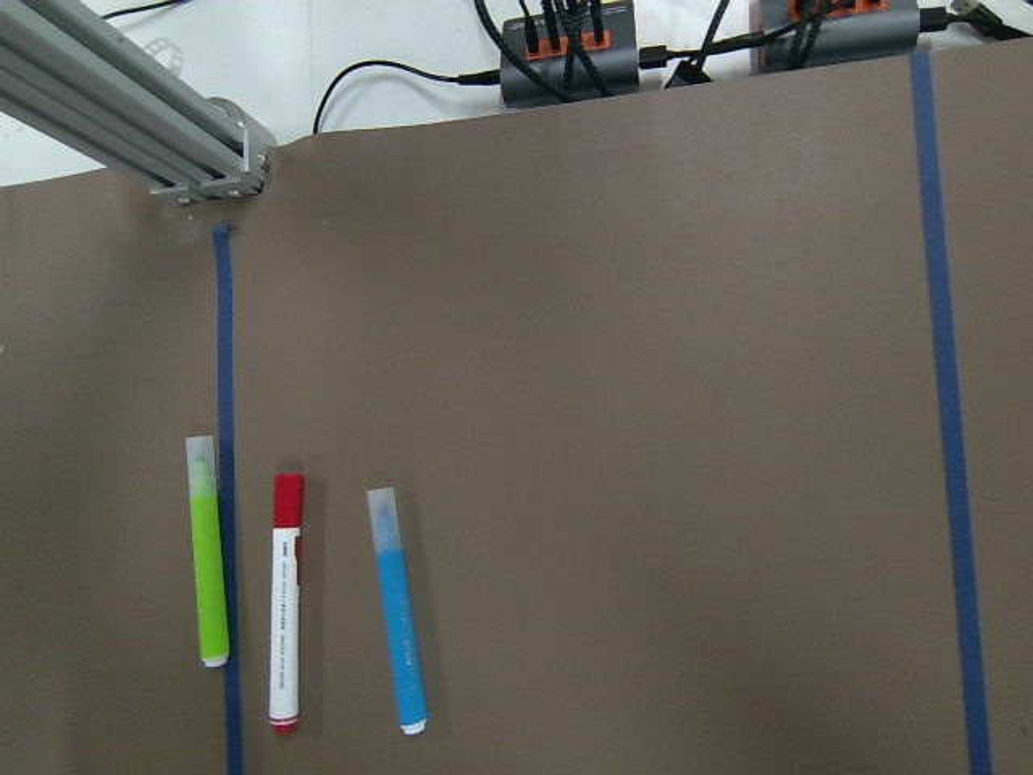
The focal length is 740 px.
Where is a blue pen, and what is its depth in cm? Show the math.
Pixel: (399, 625)
Opposite edges: (380, 490), (415, 733)
Size in pixels = √((415 − 380)² + (733 − 490)²) = 246 px
True size ≈ 13.4 cm
Distance from the camera = focal length × true size ÷ size in pixels = 740 × 13.4 ÷ 246 = 40.3 cm
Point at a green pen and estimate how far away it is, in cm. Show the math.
Pixel: (210, 585)
Opposite edges: (198, 438), (215, 665)
Size in pixels = √((215 − 198)² + (665 − 438)²) = 228 px
True size ≈ 13.4 cm
Distance from the camera = focal length × true size ÷ size in pixels = 740 × 13.4 ÷ 228 = 43.5 cm
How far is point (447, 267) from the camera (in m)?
0.44
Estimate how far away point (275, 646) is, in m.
0.43
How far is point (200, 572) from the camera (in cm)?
43.9
